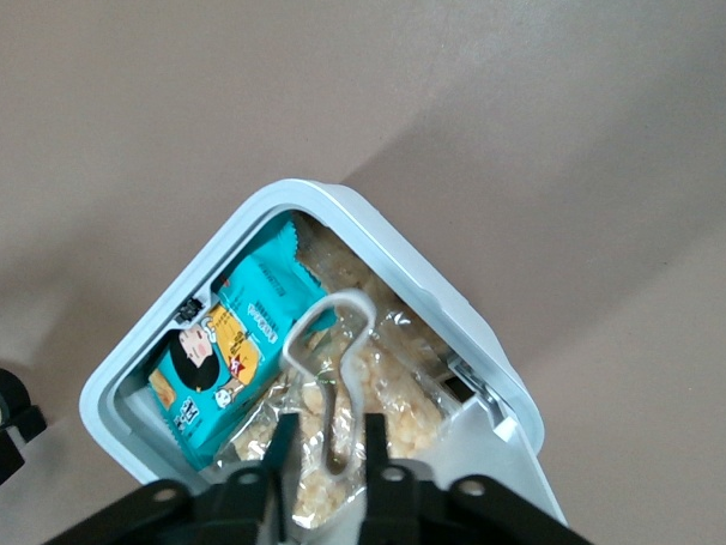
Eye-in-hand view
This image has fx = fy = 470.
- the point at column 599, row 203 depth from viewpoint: 0.27 m.
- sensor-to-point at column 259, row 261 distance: 0.19 m.
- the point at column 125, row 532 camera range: 0.10 m.
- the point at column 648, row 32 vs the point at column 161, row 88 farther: The point at column 161, row 88.
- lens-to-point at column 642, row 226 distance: 0.27 m.
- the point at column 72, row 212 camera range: 0.32 m.
